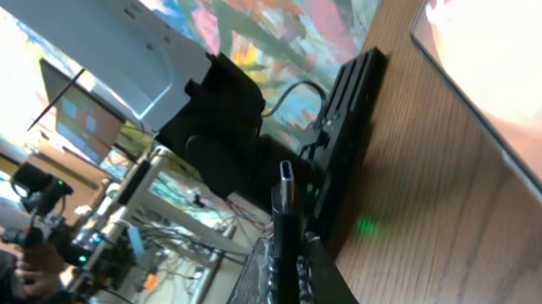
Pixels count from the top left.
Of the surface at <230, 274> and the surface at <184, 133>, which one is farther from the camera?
the surface at <230, 274>
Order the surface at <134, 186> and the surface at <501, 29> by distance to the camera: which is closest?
the surface at <501, 29>
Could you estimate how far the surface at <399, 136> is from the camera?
316 mm
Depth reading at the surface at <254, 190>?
298 mm
